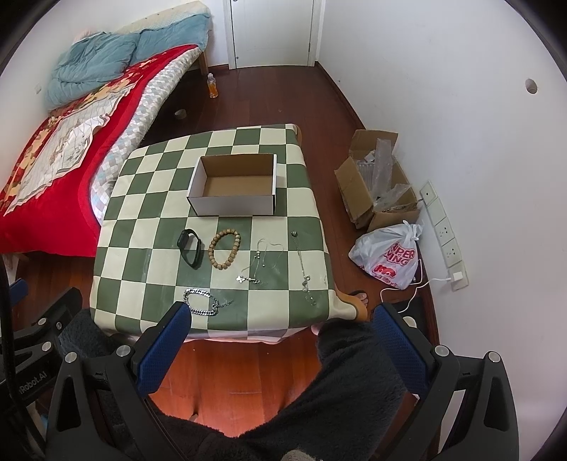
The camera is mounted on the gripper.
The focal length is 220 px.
Give an estimate of the distance between the open white cardboard box located at (x=236, y=188) and the green checkered table located at (x=142, y=227). I need it in inches. -> Approximately 9.9 inches
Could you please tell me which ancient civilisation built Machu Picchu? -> The Inca
Find the depth of the open carton located at (x=379, y=184). I need it in inches. -> Approximately 36.9 inches
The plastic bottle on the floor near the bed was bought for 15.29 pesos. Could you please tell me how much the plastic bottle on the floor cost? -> The plastic bottle cost 15.29 pesos.
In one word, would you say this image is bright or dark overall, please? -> Bright
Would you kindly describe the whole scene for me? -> The photo looks down on a small room with a reddish-brown floor, where a green and white checkered table holds an open box and several pieces of jewellery. A bed with red bedding and blue pillows is on the left, while a carton and a plastic bag sit on the floor near the white wall on the right. Black and blue gripper parts are visible at the lower edges.
What distance separates the open white cardboard box located at (x=236, y=188) from the camera? I need it in inches. -> Approximately 19.7 inches
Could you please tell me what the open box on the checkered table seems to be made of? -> Cardboard
